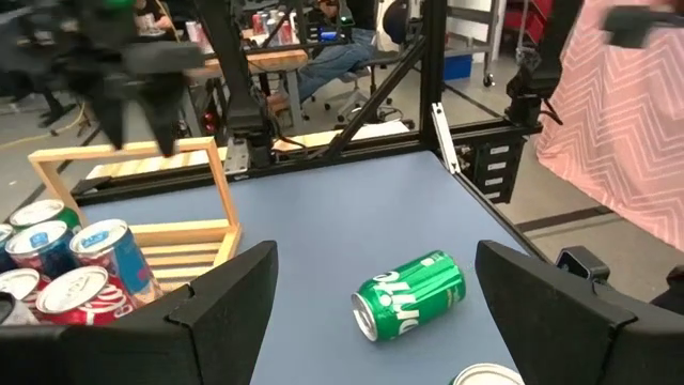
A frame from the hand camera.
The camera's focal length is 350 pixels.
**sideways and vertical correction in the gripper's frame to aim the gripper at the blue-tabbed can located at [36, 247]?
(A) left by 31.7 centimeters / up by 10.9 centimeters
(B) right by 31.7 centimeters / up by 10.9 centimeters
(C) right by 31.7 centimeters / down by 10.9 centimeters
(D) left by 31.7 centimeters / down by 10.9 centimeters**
D

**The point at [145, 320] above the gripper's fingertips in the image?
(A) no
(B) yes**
A

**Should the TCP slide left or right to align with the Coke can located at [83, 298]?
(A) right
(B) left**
B

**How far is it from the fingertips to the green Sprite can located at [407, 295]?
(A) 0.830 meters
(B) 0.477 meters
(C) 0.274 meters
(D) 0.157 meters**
C

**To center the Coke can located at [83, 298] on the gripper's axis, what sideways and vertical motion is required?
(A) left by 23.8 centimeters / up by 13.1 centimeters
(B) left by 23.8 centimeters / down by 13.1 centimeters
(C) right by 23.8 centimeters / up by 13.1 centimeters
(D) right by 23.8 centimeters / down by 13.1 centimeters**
B

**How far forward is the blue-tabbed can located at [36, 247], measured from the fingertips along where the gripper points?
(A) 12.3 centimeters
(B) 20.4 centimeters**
B

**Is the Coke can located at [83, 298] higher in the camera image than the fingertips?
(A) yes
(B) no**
B

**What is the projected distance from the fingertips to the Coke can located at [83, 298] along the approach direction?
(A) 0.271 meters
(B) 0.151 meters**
B

